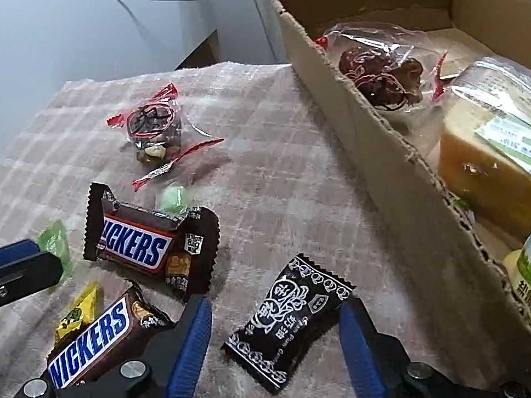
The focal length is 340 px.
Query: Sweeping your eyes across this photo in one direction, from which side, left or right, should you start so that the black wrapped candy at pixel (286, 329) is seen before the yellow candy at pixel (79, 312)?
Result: Right.
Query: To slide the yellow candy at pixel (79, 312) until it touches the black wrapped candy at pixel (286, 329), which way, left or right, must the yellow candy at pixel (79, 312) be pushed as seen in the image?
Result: Right.
